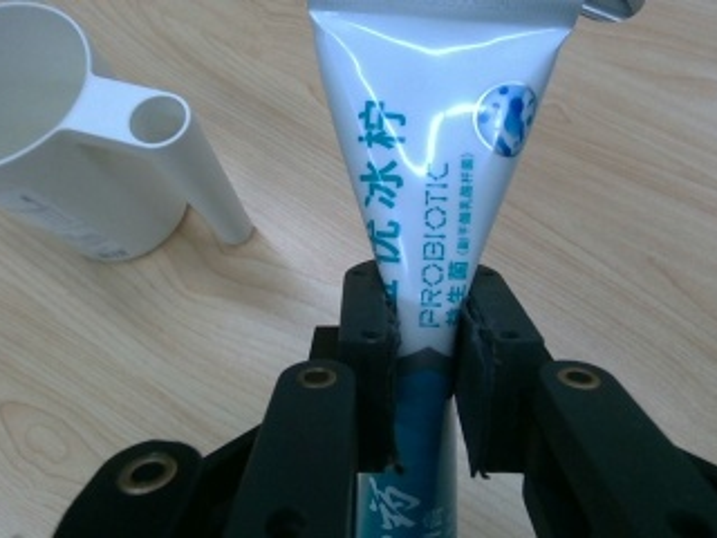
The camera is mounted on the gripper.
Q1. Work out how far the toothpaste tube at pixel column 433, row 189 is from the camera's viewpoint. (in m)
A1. 0.08 metres.

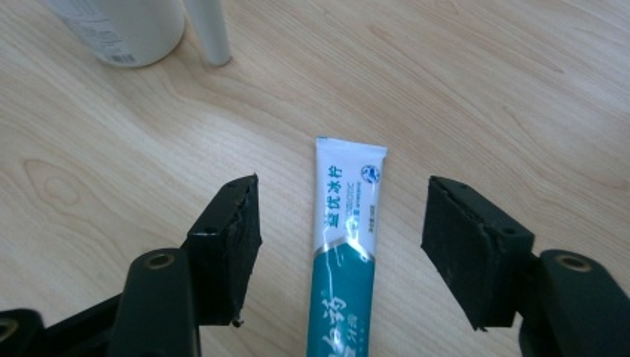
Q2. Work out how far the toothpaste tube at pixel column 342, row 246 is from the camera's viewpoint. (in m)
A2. 0.18 metres.

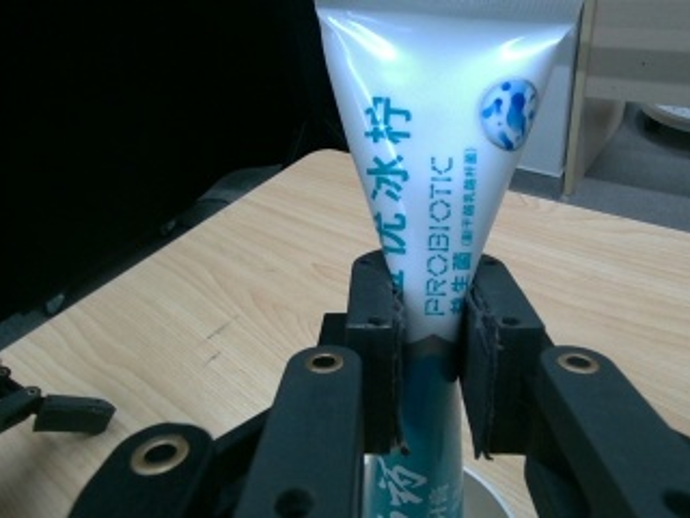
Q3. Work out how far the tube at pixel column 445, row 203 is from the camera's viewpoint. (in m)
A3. 0.08 metres.

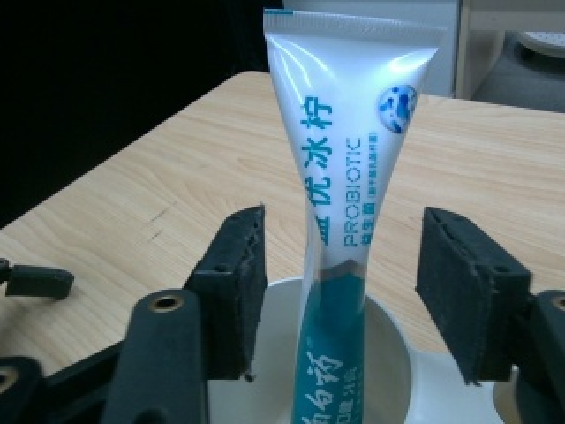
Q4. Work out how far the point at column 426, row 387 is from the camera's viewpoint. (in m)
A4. 0.11 metres.

